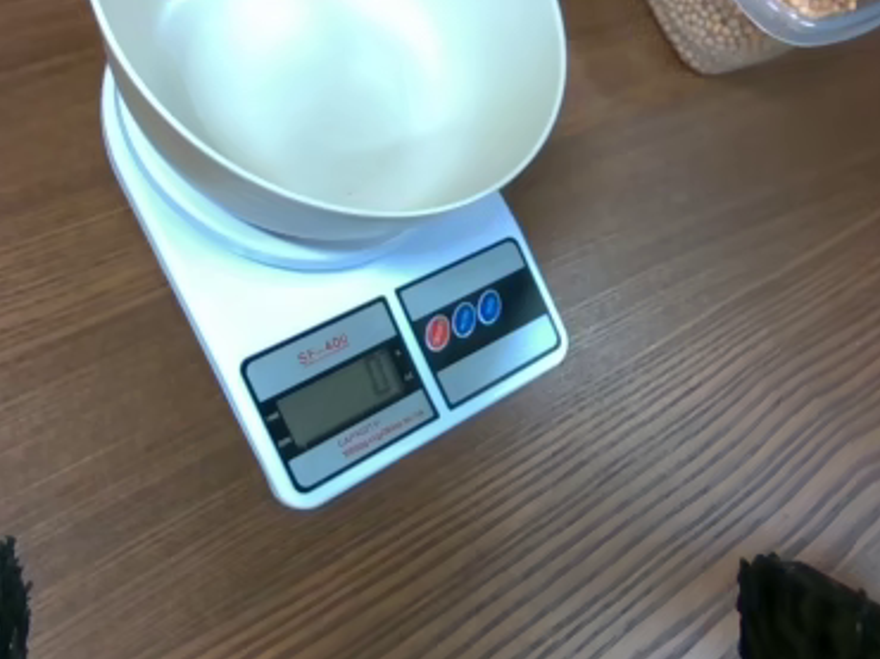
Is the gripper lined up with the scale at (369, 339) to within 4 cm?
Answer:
No
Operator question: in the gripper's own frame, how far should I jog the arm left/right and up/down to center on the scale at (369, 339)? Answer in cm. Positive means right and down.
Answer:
[-1.2, 7.2]
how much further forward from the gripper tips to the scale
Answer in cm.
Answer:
20.5
